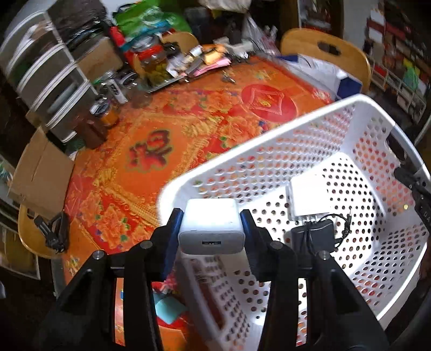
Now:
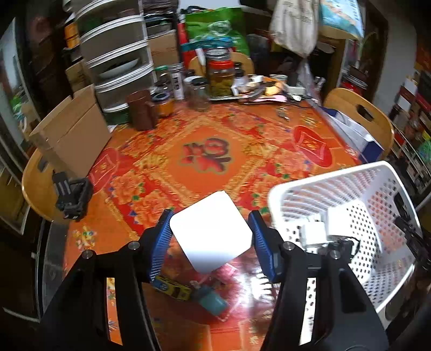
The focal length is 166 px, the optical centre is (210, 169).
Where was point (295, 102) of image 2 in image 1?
[243, 60]
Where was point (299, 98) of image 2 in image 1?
[247, 55]
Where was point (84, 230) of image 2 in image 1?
[71, 259]
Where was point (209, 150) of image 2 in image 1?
[151, 146]
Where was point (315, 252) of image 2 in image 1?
[283, 238]
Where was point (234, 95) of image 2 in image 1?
[174, 77]
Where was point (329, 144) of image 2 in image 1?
[290, 93]
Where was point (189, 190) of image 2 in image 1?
[136, 196]
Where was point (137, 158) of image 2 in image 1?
[94, 177]
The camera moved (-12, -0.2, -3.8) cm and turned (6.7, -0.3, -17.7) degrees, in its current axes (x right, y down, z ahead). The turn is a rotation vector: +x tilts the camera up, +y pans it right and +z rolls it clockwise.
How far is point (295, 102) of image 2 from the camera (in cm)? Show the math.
In image 1: (243, 60)
Lens distortion: too large to triangulate
Estimated depth ≈ 56.9 cm
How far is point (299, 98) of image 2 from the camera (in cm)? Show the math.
In image 1: (247, 55)
Lens distortion: too large to triangulate
Estimated depth ≈ 56.6 cm
